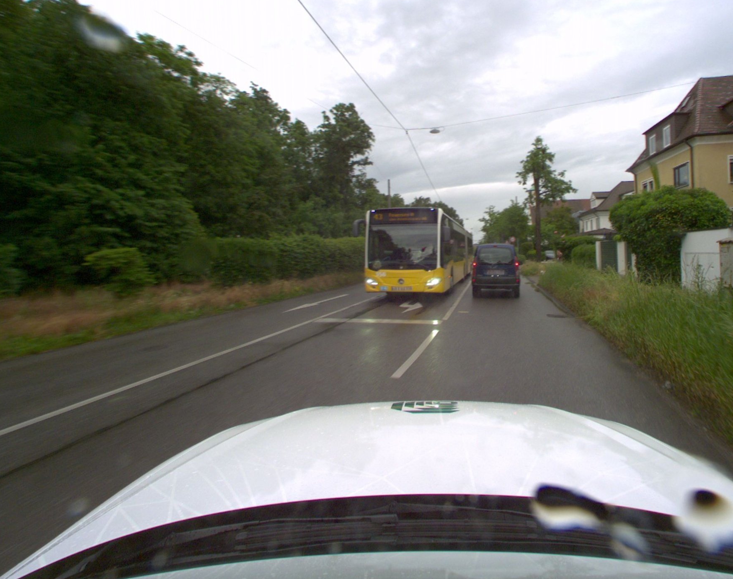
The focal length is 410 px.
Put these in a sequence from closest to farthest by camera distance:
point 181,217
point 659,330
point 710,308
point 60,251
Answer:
point 710,308
point 659,330
point 60,251
point 181,217

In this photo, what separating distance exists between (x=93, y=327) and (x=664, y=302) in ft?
32.3

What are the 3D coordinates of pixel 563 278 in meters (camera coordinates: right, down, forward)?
(5.80, -0.31, 11.29)

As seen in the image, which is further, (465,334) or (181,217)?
(181,217)

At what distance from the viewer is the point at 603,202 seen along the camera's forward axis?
47.1 metres

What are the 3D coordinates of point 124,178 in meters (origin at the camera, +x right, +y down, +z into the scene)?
(-8.93, -4.20, 16.22)

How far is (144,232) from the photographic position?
56.5 feet

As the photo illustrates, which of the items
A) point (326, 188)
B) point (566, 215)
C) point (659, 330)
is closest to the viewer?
point (659, 330)

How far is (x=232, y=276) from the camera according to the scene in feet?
44.2

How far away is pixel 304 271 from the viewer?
1807 cm

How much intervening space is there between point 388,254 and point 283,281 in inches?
161

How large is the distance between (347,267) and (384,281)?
9885 mm

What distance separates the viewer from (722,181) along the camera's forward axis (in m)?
20.7

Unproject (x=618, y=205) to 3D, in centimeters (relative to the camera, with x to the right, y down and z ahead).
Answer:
(1002, -325, 1469)

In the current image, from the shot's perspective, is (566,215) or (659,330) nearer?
(659,330)

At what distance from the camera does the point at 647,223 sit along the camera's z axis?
39.7 ft

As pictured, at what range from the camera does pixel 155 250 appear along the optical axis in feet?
57.8

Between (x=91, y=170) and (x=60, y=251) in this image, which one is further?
(x=91, y=170)

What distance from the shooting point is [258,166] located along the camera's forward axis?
29712 mm

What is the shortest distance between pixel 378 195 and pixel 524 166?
4892 cm

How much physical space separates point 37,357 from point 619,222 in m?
17.2

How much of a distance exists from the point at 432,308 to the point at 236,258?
21.6ft

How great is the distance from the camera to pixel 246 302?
1329 cm
